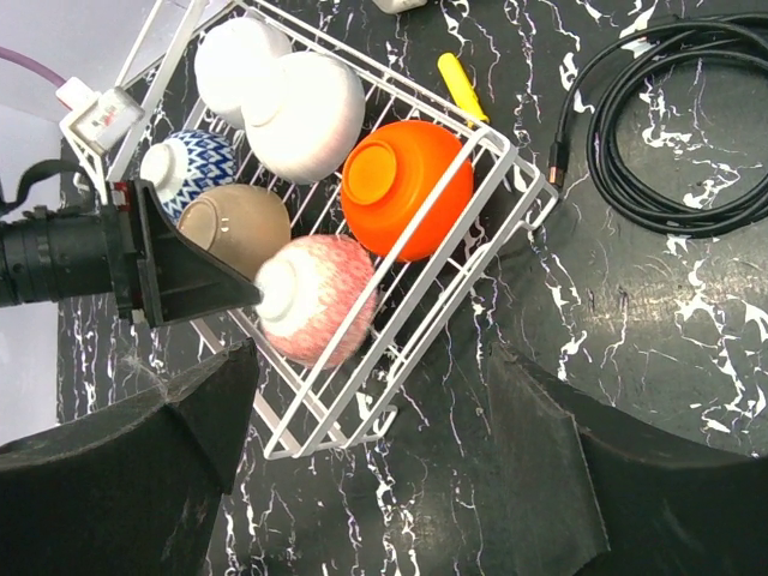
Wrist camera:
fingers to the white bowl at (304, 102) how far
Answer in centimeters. 33.5 centimeters.
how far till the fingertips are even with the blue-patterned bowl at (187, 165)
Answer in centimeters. 35.3 centimeters.
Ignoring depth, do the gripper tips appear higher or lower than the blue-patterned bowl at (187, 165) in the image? Lower.
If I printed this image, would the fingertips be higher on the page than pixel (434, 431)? Yes.
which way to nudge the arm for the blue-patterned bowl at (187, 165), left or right Left.
